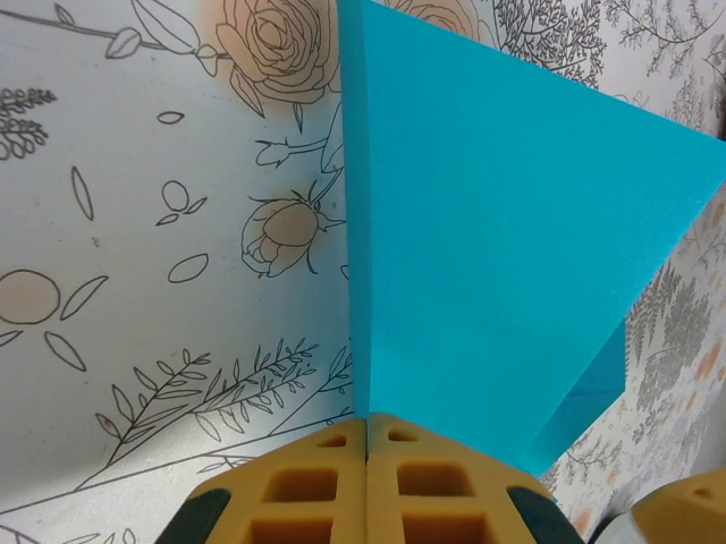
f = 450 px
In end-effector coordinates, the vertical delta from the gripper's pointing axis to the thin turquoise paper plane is 2 in up.
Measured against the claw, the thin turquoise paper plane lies right.
